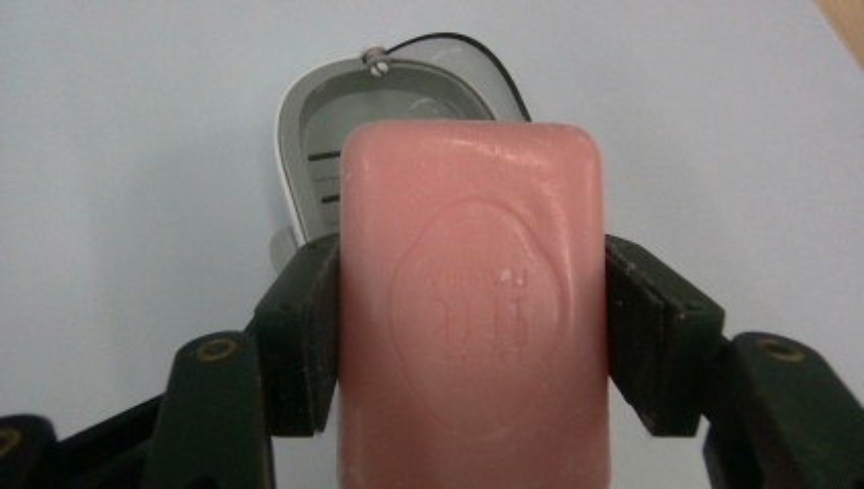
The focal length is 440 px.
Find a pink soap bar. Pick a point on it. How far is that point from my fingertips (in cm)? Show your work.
Where the fingertips would meet: at (466, 270), depth ~ 11.2 cm
Pink soap bar: at (471, 300), depth ~ 7.5 cm
Ahead = object depth - fingertip depth = 7.5 - 11.2 = -3.7 cm
Right of the fingertips ~ -0.2 cm
Down from the fingertips ~ 0.3 cm
Total distance = sqrt(ahead**2 + right**2 + down**2) = sqrt((-3.7)**2 + (-0.2)**2 + 0.3**2) = 3.7 cm
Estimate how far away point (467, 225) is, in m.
0.076
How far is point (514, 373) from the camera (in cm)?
7.4
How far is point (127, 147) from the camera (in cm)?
19.4
